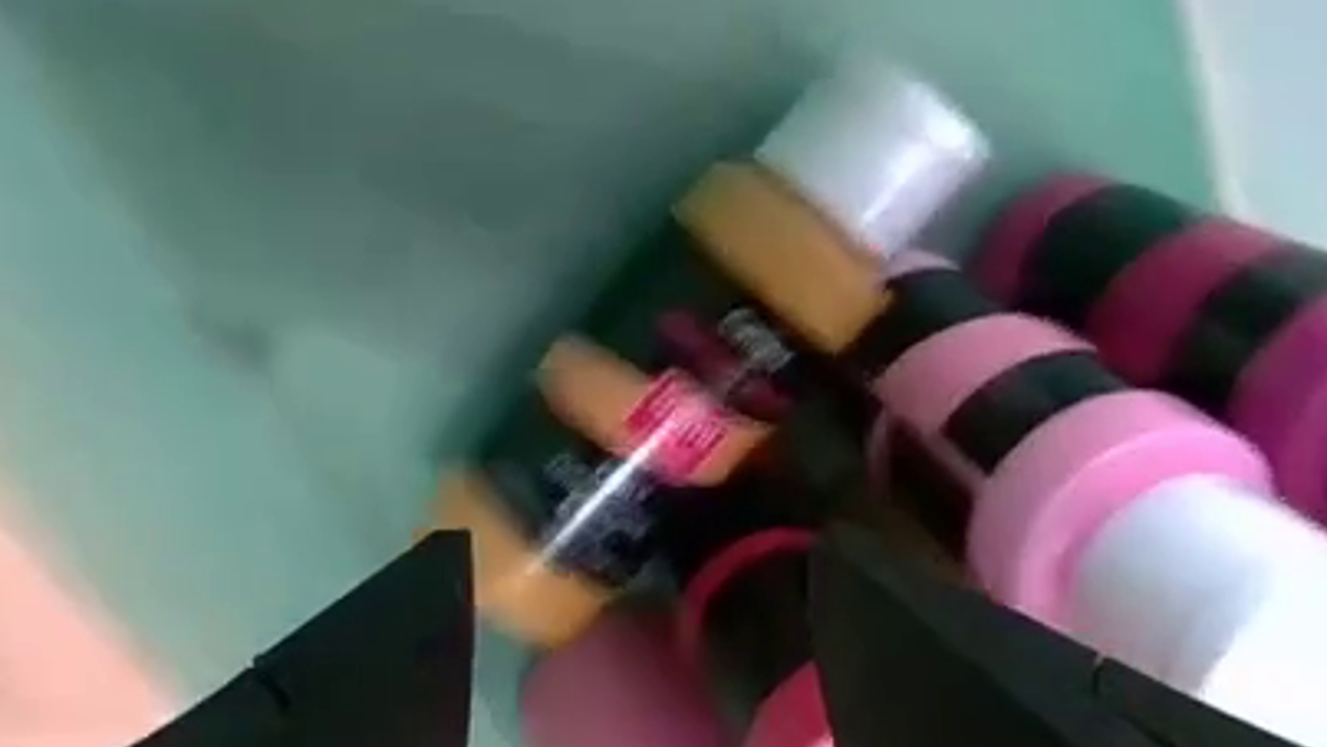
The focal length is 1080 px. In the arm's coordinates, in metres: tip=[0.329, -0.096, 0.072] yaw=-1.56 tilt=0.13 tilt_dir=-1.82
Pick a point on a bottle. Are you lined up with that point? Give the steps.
Bottle: pixel (660, 393)
Going straight down, the gripper lands at: (595, 396)
Gap right in the image ≈ 0.008 m
Gap up in the image ≈ 0.001 m
Image right, in the arm's axes = (cos(yaw), sin(yaw)) = (cos(-1.56), sin(-1.56)) = (0.011, -1.000)
Image up, in the arm's axes = (-sin(yaw), cos(yaw)) = (1.000, 0.011)
Move = gap right × image right + gap up × image up = 0.008 × (0.011, -1.000) + 0.001 × (1.000, 0.011) = (0.001, -0.008) m
Target = tip + move = (0.329, -0.096) + (0.001, -0.008) = (0.330, -0.104) m
Distance to move = √(0.001² + (-0.008)²) = 0.008 m
Lined up (within 0.02 m)? 0.008 < 0.02, so yes
